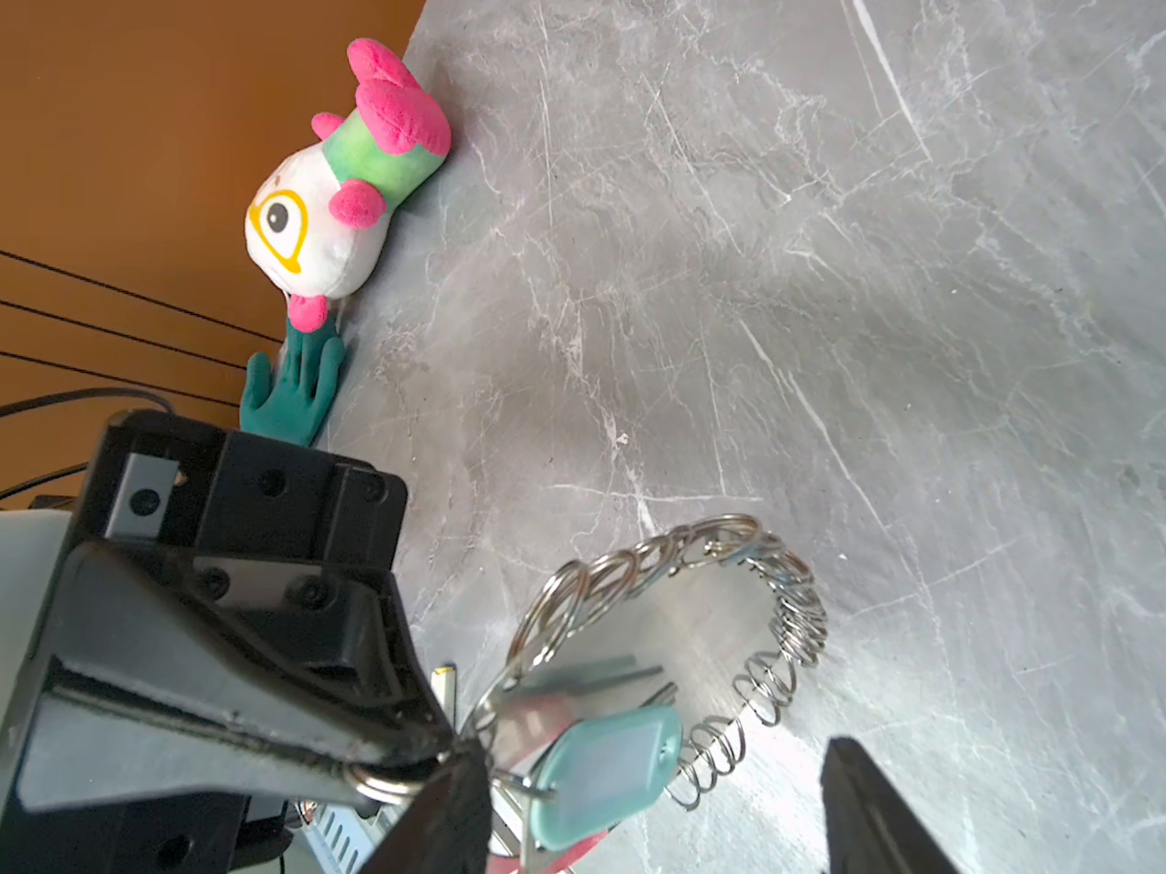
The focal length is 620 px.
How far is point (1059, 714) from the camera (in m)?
0.23
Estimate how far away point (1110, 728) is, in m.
0.22
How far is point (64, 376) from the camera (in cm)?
52.6
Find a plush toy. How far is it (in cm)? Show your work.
Pixel: (323, 207)
Edges: (290, 156), (389, 218)
Size in the image = sqrt((389 - 290)^2 + (218 - 156)^2) = 117 px
Actual size: about 8.4 cm
Distance from the camera = focal length * actual size / size in the image = 620 * 8.4 / 117 = 44.5 cm
